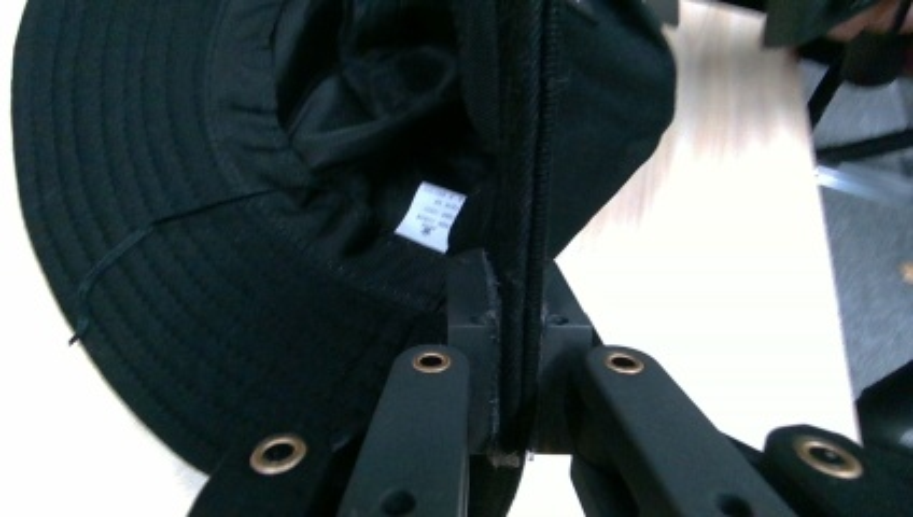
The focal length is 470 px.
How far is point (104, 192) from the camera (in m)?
0.174
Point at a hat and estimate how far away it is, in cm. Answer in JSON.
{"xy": [216, 216], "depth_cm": 17.6}
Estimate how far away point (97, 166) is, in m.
0.179
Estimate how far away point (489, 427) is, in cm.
8.2
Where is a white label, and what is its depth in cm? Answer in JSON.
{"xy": [429, 216], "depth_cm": 18.7}
